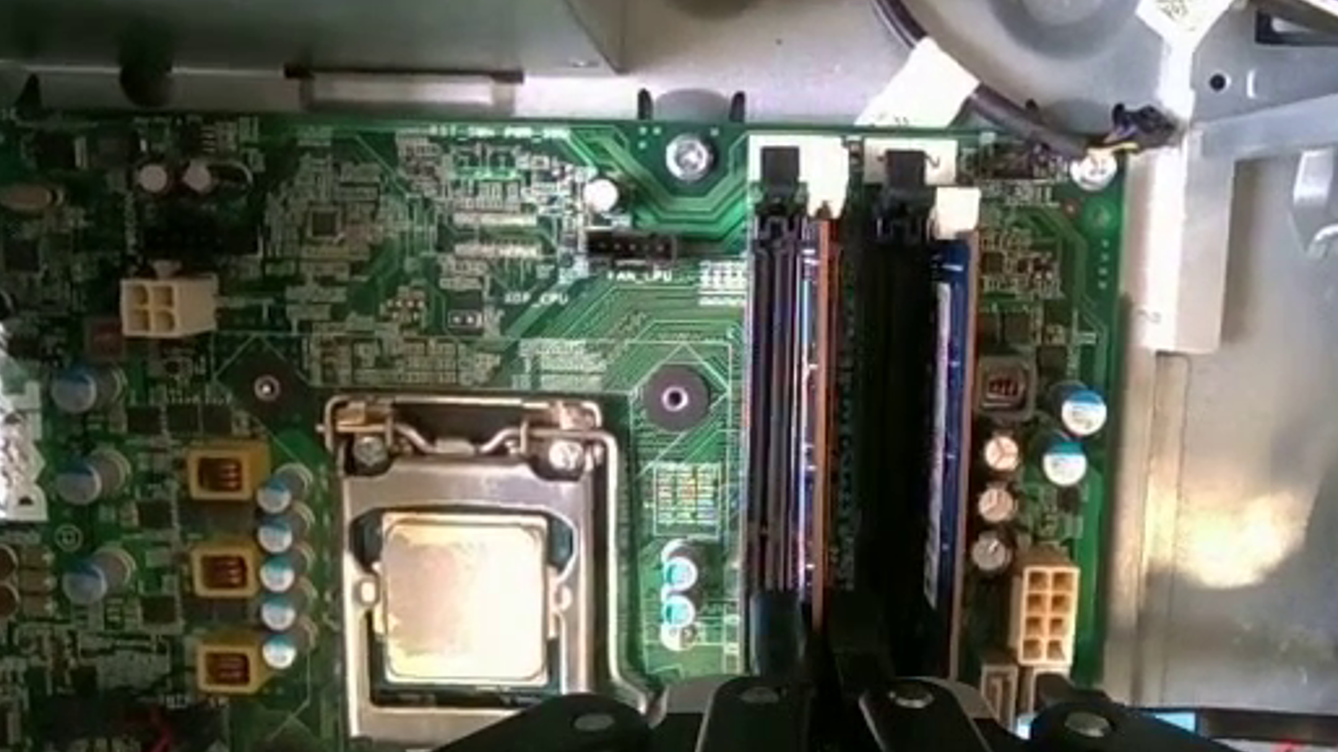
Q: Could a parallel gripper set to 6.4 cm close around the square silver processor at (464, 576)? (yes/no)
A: yes
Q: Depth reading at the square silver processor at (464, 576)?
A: 18.8 cm
